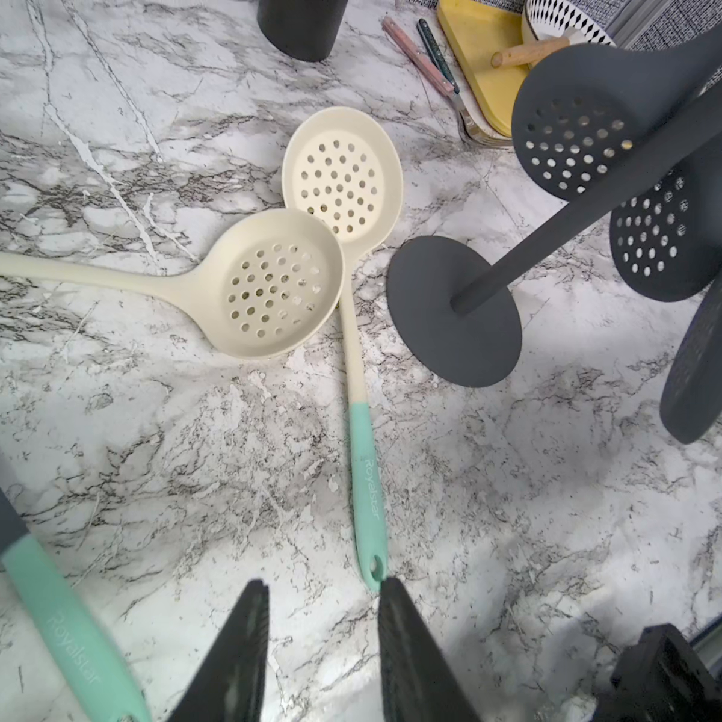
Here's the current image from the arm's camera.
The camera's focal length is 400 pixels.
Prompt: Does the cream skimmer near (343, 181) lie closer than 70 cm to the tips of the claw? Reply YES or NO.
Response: YES

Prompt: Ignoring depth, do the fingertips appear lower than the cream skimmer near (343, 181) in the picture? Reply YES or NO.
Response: YES

